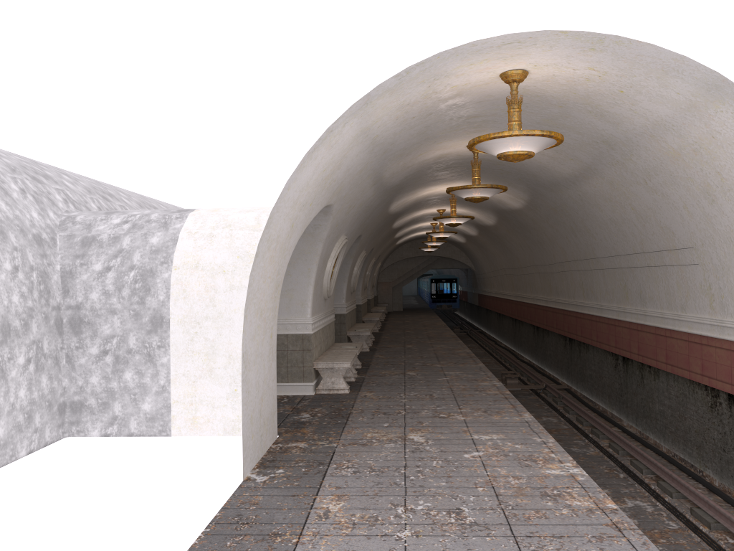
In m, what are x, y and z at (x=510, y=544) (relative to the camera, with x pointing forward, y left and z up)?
(4.32, -0.97, -1.82)

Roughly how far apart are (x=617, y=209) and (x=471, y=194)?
2.45 m

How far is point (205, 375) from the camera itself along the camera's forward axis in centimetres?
751

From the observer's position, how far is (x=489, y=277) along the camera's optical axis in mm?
29639

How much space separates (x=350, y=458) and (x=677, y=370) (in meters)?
5.79

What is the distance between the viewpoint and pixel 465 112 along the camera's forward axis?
8.31 metres

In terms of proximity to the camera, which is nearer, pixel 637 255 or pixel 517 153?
pixel 517 153

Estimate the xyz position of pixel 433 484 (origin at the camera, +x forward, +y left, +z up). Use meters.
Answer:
(5.60, -0.58, -1.84)

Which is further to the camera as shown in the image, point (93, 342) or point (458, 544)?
point (93, 342)

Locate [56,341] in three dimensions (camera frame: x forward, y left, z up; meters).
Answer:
(7.45, 3.63, -0.77)

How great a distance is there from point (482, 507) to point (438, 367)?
26.2ft

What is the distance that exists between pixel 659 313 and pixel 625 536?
6.54 meters

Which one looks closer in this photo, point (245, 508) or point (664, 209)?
point (245, 508)

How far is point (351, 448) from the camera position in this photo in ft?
22.5

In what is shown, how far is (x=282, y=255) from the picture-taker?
277 inches

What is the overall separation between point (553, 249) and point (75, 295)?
463 inches

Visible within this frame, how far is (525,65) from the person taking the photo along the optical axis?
6621mm

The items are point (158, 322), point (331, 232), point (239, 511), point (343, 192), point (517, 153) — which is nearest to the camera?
point (239, 511)

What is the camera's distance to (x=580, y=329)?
48.6ft

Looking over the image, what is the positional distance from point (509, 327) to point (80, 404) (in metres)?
20.2

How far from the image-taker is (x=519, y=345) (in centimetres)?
2340

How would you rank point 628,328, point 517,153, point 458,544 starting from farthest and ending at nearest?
point 628,328 > point 517,153 > point 458,544

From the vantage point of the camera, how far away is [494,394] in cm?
990
